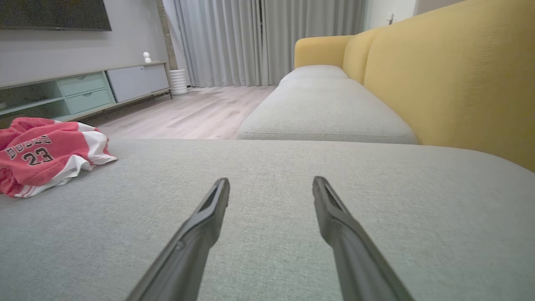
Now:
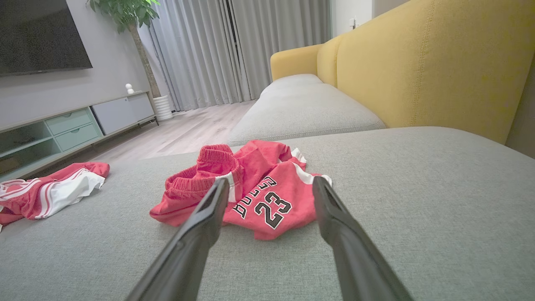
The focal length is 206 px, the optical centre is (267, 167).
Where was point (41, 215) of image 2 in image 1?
[22, 193]
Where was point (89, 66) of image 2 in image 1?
[108, 28]
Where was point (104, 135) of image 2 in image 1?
[116, 102]
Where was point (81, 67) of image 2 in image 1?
[100, 29]
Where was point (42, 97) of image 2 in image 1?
[57, 55]
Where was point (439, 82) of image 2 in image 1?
[492, 100]
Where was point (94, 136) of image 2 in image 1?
[106, 102]
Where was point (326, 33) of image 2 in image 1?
[358, 25]
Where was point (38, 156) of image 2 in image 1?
[48, 116]
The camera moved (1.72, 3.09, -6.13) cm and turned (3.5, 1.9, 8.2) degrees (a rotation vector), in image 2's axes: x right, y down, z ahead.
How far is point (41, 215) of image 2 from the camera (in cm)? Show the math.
Same point in image 1: (22, 193)
Lens distortion: too large to triangulate
Estimated depth ≈ 35.1 cm
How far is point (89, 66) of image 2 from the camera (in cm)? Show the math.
Same point in image 1: (108, 28)
Lens distortion: too large to triangulate
Estimated depth ≈ 230.1 cm
